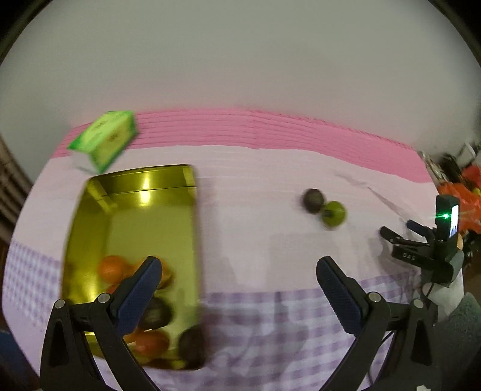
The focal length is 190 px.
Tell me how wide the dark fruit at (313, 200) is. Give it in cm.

Approximately 3.6 centimetres.

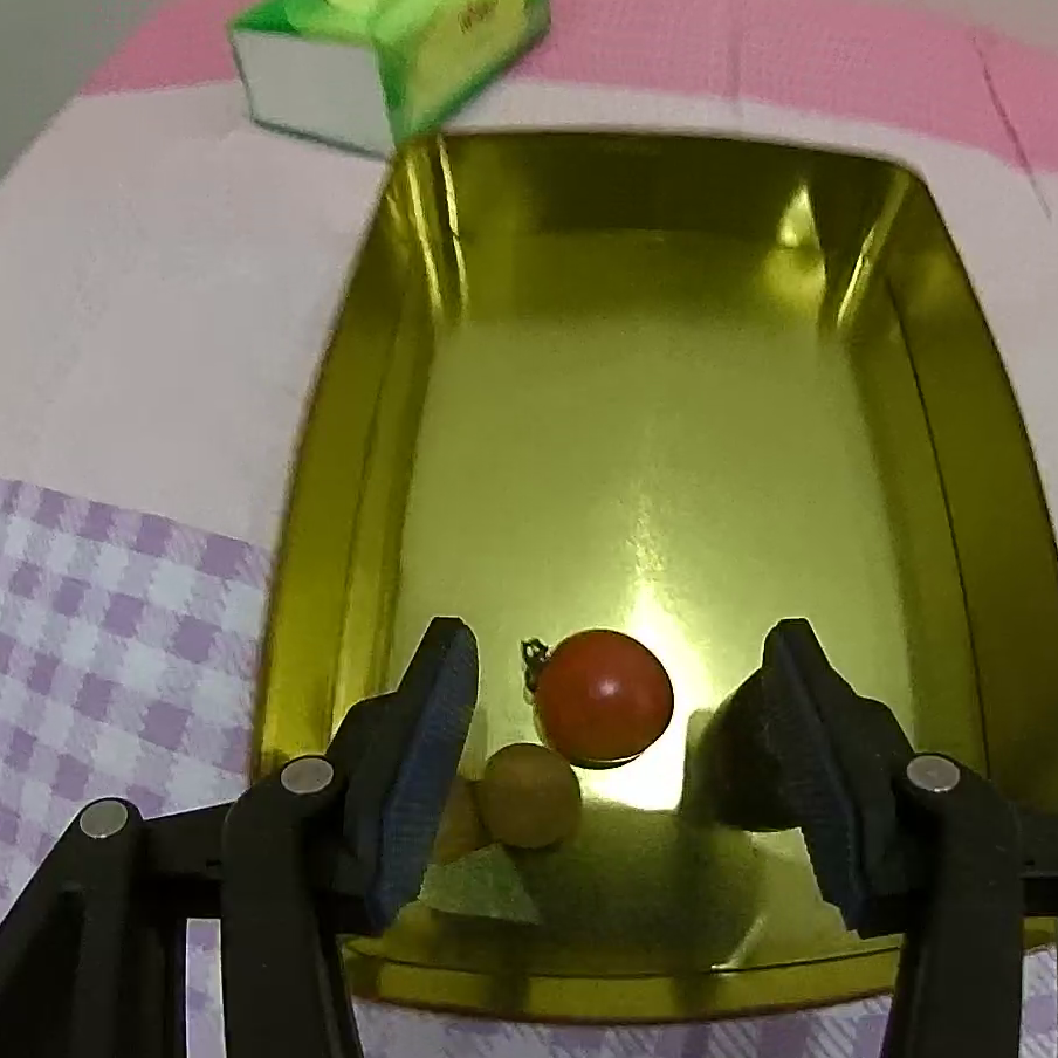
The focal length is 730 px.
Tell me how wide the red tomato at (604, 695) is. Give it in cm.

Approximately 3.2 centimetres.

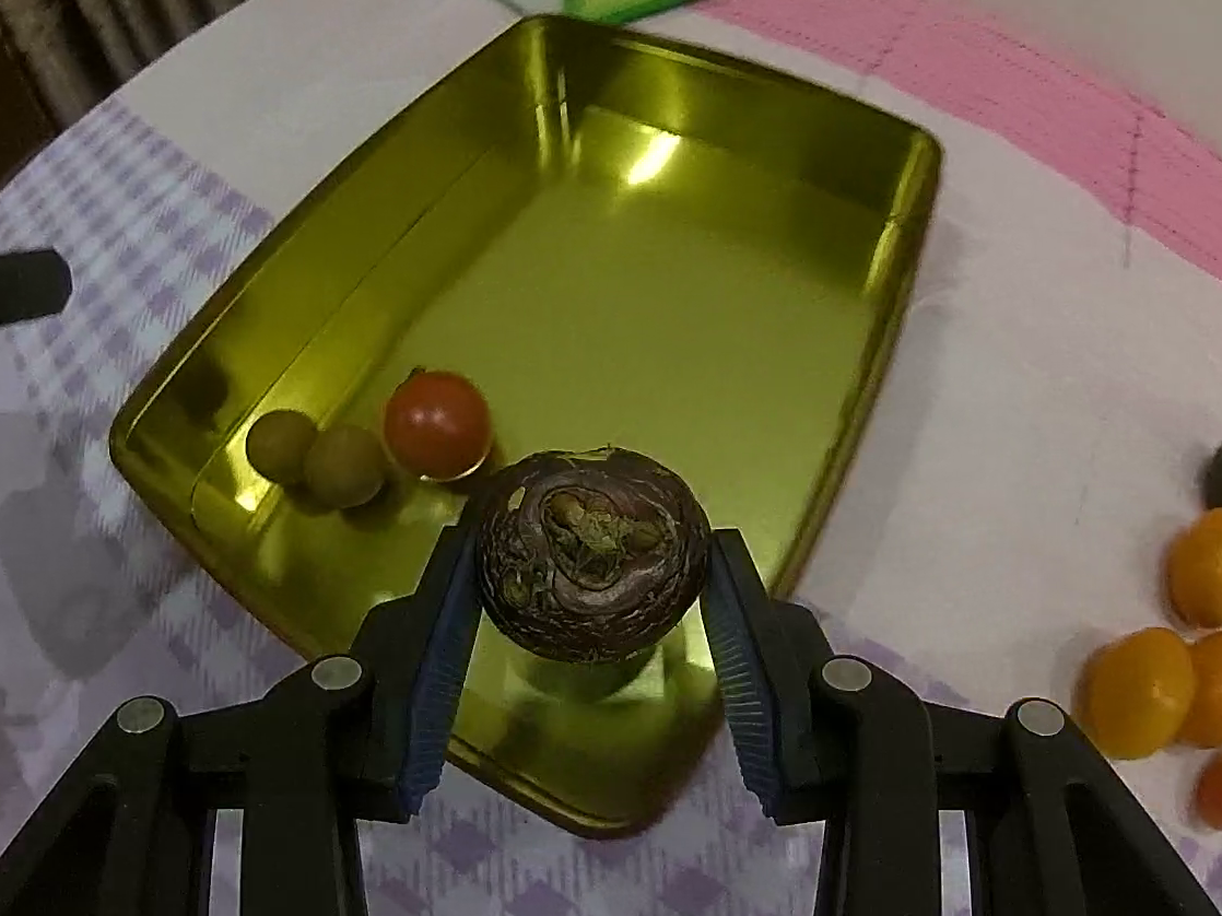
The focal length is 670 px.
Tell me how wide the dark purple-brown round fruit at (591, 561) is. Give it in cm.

Approximately 3.9 centimetres.

